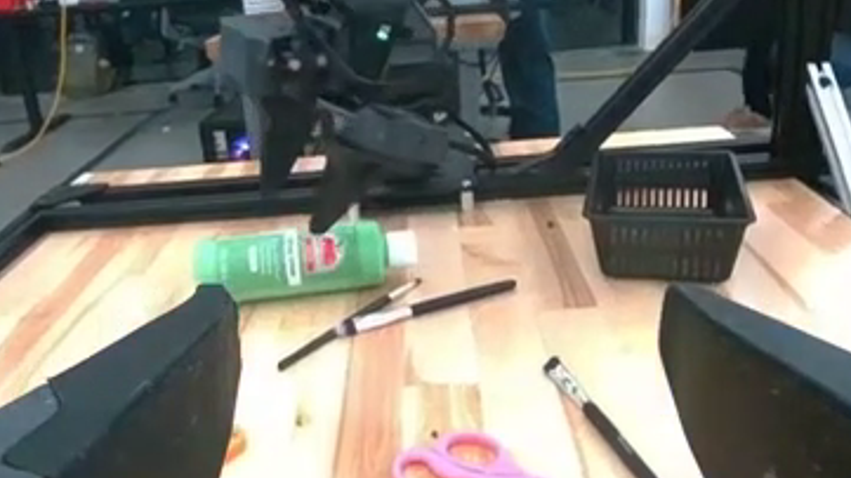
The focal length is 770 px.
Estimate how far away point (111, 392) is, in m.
0.071
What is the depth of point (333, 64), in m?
0.452
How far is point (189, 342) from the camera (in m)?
0.084
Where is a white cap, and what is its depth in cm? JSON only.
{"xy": [399, 239], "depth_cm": 57.4}
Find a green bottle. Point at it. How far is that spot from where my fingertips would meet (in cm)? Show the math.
Where the fingertips would meet: pixel (467, 319), depth ≈ 11.0 cm
Green bottle: pixel (288, 262), depth ≈ 54.8 cm
Ahead = object depth − fingertip depth = 54.8 − 11.0 = 43.8 cm
Right of the fingertips ≈ -8.7 cm
Down from the fingertips ≈ 3.6 cm
Straight-line distance = √(ahead² + right² + down²) = √(43.8² + (-8.7)² + 3.6²) = 44.8 cm
